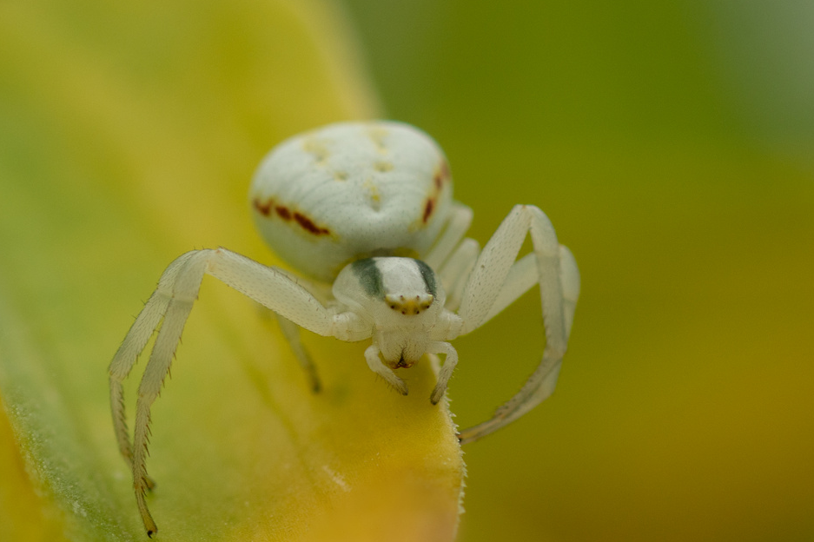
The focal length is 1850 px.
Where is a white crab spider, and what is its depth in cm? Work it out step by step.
Pixel: (361, 270)
Opposite edges: (136, 318), (551, 231)
Apparent size = √((551 − 136)² + (318 − 231)²) = 424 px
Real size ≈ 1.4 cm
Distance from the camera = focal length × real size / apparent size = 1850 × 1.4 / 424 = 6.1 cm
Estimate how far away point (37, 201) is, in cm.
6.1
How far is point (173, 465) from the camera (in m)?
0.051
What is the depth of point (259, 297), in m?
0.059
